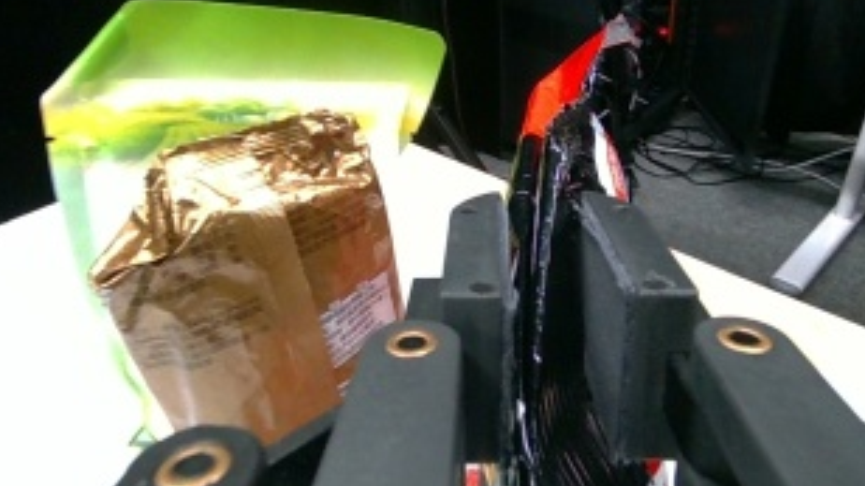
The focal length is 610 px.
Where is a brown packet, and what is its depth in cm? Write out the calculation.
Position in the image: (206, 273)
Edge pixels: (115, 323), (392, 250)
Size in the image = sqrt((392 - 115)^2 + (323 - 250)^2) = 286 px
Real size ≈ 8.4 cm
Depth = focal length * real size / size in the image = 610 * 8.4 / 286 = 17.9 cm
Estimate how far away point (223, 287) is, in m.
0.174
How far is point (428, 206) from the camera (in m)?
0.476
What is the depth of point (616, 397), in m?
0.079
